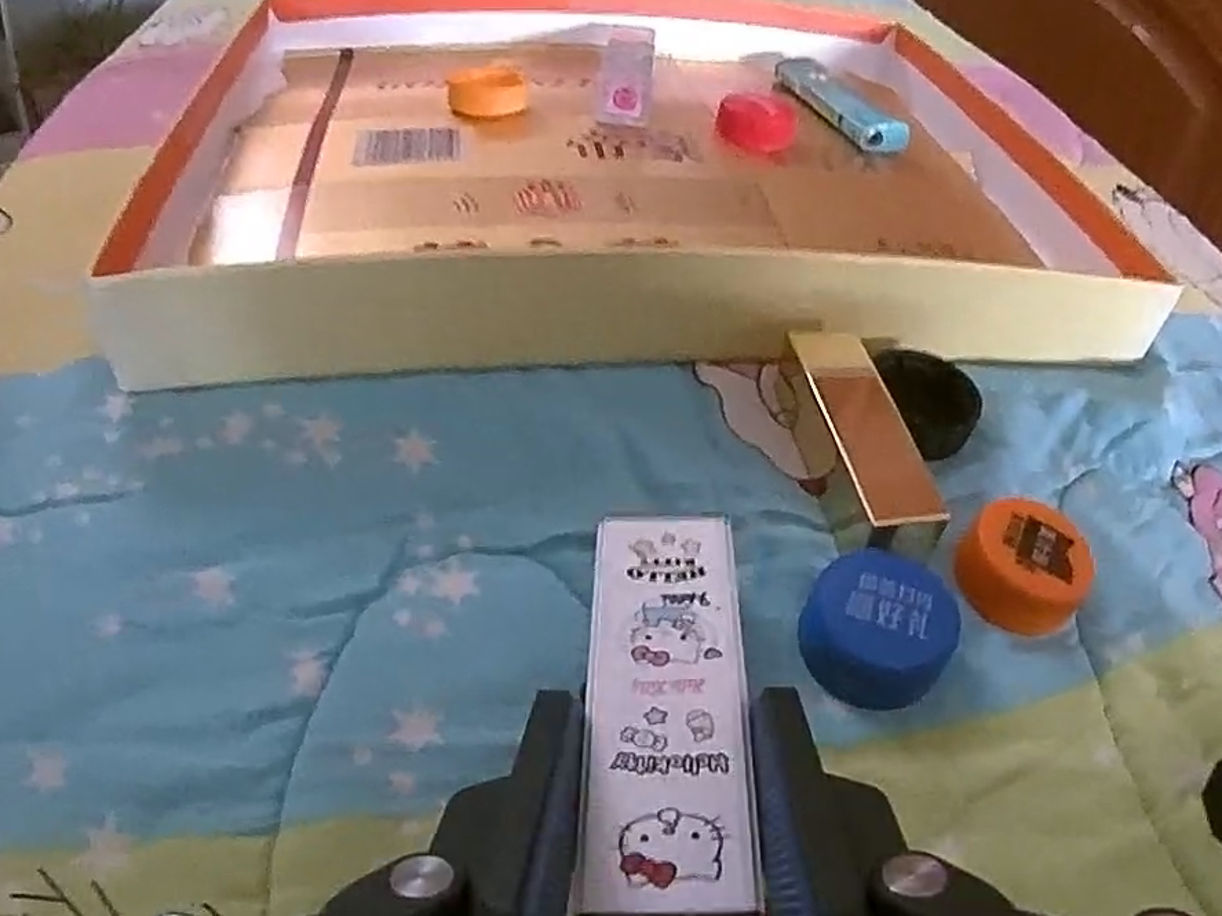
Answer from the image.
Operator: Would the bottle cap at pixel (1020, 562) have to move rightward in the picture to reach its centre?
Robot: no
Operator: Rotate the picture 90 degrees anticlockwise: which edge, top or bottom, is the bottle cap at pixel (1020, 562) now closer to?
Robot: top
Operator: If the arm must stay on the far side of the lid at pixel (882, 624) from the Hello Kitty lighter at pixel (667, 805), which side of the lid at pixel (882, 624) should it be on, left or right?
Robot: right
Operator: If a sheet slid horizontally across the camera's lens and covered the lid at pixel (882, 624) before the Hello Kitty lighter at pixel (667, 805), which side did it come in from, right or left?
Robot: right
